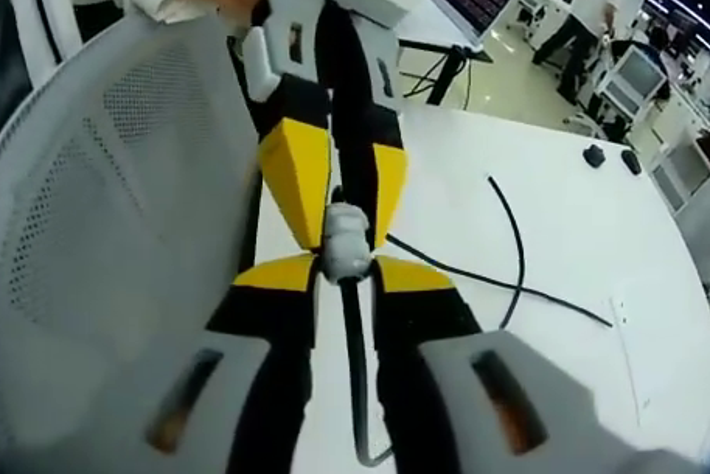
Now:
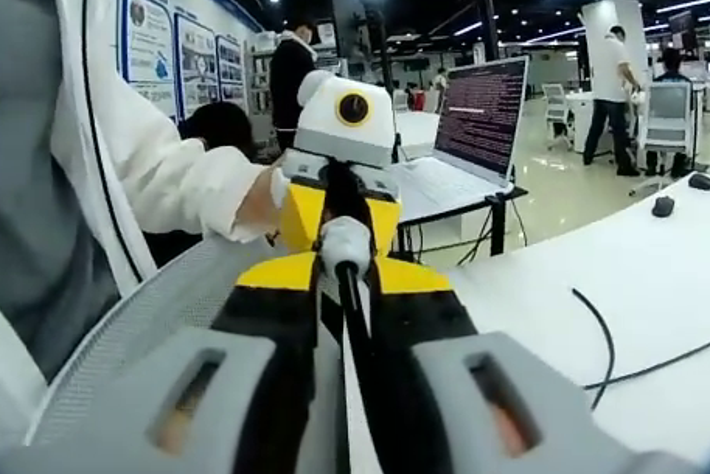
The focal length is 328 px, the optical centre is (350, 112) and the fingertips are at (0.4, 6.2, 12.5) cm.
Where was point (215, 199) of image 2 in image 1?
out of view
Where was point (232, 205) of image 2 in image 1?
out of view
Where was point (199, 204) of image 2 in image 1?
out of view
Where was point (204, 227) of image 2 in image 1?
[127, 0]
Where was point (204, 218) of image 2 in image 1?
out of view
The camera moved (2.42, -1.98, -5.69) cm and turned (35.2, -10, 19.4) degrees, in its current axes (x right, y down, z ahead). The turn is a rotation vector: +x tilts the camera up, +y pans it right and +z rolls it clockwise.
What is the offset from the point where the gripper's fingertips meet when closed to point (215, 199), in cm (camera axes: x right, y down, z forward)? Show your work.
Same point in image 1: out of view, so can't triangulate
Depth ≈ 31.8 cm
Right of the camera ≈ -14.3 cm
Down from the camera ≈ 9.2 cm
Offset = (right, down, depth) - fingertips = (-14.3, 9.2, 31.8) - (0.4, 6.2, 12.5) = (-14.7, 3.0, 19.3) cm
Between the fingers? no
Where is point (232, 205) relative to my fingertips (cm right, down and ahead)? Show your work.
Same point in image 1: out of view, so can't triangulate
Depth ≈ 31.4 cm
Right of the camera ≈ -12.2 cm
Down from the camera ≈ 9.6 cm
Offset = (right, down, depth) - fingertips = (-12.2, 9.6, 31.4) - (0.4, 6.2, 12.5) = (-12.6, 3.4, 18.9) cm
Between the fingers? no
